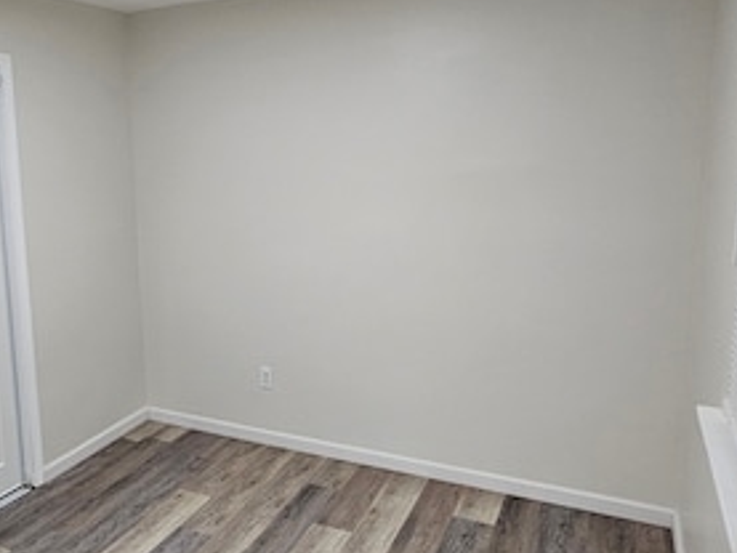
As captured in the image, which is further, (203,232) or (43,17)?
(203,232)

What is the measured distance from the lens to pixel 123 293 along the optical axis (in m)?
3.69

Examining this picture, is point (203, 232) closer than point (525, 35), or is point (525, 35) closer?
point (525, 35)

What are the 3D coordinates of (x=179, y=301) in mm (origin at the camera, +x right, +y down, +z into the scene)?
(-1105, 143, 3774)

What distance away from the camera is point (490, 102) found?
3.06m

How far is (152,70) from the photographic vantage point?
353cm

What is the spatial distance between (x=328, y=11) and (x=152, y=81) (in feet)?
3.45

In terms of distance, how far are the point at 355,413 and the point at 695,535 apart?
1545 millimetres

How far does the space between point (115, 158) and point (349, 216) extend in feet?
4.39

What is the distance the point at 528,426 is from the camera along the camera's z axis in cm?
328

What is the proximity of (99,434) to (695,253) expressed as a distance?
2.93 meters

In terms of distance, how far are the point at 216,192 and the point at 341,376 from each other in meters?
1.16

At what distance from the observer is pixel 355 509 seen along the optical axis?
3163mm

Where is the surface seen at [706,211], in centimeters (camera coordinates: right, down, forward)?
(117, -24, 281)

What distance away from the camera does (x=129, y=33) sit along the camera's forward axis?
3.54 meters

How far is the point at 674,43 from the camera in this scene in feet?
9.24

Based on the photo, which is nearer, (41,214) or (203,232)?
(41,214)

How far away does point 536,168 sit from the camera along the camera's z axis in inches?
120

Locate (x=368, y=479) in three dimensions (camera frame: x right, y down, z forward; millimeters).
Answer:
(-43, 996, 3450)

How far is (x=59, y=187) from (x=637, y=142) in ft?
8.33

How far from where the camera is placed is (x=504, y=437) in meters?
3.33
